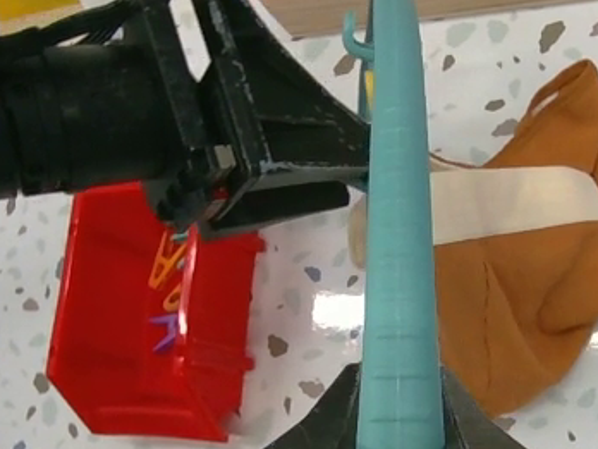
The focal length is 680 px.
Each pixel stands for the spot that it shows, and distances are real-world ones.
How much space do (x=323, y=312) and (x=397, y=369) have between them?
390 millimetres

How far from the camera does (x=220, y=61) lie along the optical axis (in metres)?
0.280

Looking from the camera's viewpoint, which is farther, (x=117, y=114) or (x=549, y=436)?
(x=549, y=436)

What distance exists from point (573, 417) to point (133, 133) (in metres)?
0.286

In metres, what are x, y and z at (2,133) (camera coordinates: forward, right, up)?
(0.264, -0.104, 0.031)

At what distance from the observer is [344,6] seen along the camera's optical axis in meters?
0.517

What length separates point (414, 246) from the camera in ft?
0.350

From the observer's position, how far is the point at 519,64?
464 mm

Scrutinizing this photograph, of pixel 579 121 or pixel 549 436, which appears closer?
pixel 549 436

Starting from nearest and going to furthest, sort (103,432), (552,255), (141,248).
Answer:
(552,255), (103,432), (141,248)

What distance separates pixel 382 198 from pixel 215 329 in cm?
37.1

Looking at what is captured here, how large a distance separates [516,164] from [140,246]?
0.985ft

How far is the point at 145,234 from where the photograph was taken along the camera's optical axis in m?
0.557

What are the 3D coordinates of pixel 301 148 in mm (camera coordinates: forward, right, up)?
(298, 2, 32)

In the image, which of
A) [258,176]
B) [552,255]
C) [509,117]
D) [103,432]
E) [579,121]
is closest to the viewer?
[258,176]

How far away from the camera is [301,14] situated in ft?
1.768

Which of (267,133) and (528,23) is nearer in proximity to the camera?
(267,133)

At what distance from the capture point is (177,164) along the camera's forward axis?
0.284 m

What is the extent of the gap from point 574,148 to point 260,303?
25.0cm

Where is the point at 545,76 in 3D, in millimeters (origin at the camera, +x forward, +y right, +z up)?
(451, 167, 101)

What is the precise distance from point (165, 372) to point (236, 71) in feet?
1.035

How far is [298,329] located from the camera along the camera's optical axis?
491 millimetres

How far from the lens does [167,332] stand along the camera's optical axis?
53.7 cm
